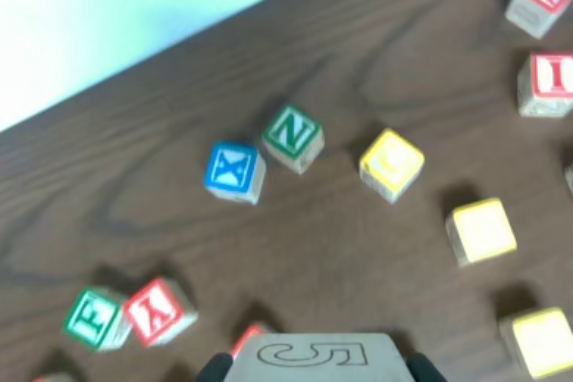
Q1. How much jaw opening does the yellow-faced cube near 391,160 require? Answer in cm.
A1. 3.2 cm

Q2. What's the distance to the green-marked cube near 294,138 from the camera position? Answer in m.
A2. 0.307 m

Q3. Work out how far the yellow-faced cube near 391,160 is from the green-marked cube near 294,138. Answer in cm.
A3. 6.3 cm

